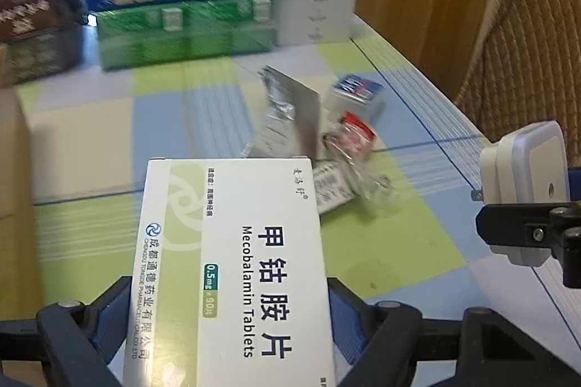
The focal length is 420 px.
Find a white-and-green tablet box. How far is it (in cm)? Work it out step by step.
Location: (234, 269)
Opposite edges: (132, 284), (326, 284)
Span in the image = 326 - 132 = 194 px
True span ≈ 6.1 cm
Depth = focal length · true span / span in the image = 420 · 6.1 / 194 = 13.2 cm
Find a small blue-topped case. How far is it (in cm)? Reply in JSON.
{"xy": [356, 93], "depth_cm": 46.6}
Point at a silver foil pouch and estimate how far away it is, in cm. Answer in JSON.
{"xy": [289, 119], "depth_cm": 41.3}
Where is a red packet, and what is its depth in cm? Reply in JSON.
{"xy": [356, 132], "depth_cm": 43.4}
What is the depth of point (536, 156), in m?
0.140
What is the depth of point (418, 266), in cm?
34.6
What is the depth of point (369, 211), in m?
0.394
